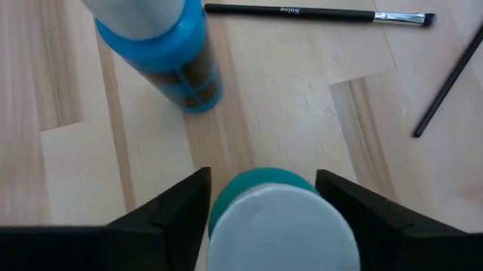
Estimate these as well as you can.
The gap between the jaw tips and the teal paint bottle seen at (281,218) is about 55 millimetres.
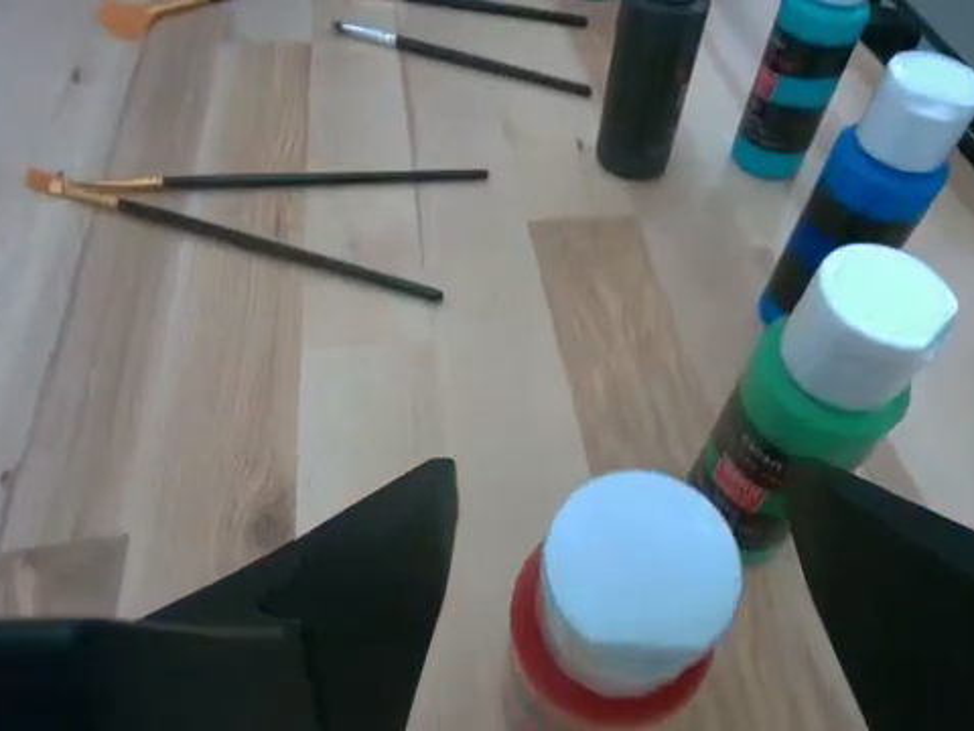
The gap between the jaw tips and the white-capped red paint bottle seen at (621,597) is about 26 millimetres.
